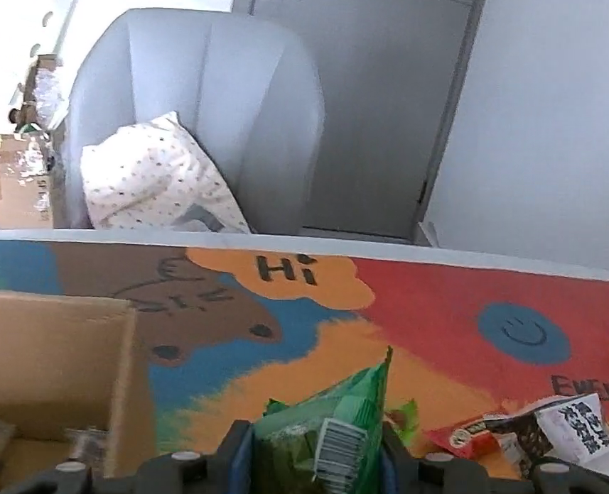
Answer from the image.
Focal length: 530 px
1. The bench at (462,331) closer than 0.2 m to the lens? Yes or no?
no
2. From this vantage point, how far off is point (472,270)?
That's 52 cm.
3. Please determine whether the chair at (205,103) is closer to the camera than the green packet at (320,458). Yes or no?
no
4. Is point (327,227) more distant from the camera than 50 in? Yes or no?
yes
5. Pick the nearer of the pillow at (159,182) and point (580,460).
Closer: point (580,460)
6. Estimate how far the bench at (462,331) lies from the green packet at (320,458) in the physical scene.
33 cm
